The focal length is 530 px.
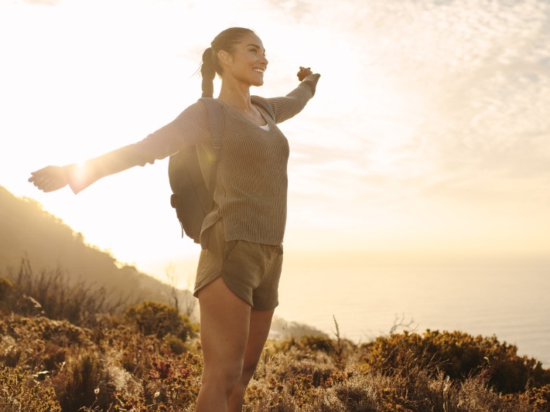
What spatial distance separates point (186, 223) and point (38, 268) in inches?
1505

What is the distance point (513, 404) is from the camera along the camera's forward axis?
442 centimetres

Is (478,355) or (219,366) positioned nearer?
(219,366)

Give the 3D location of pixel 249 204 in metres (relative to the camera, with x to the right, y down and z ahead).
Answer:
(-0.11, -0.01, 2.29)

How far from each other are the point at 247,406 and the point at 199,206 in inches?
70.0

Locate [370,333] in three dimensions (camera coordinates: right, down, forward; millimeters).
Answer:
(1317, 1760, 7348)

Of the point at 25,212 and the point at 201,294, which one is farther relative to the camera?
the point at 25,212

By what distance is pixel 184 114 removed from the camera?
89.6 inches

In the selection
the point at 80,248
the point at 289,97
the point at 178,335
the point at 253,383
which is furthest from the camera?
the point at 80,248

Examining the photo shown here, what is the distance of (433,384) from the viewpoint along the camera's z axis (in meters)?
4.26

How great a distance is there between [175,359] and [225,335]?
3584 mm

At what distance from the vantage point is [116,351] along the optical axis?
555 cm

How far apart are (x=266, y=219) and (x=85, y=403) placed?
3.10m

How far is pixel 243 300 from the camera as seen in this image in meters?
2.18

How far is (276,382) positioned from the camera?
4.06 meters

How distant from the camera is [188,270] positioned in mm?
8202

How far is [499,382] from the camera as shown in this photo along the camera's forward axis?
19.3ft

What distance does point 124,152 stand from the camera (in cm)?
205

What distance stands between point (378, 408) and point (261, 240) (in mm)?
1990

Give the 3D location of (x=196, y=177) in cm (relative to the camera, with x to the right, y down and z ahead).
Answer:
(-37, -13, 244)

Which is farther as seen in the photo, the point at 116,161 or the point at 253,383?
the point at 253,383

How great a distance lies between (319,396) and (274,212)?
1931mm

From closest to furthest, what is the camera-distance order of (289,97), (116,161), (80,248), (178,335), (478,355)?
(116,161)
(289,97)
(478,355)
(178,335)
(80,248)
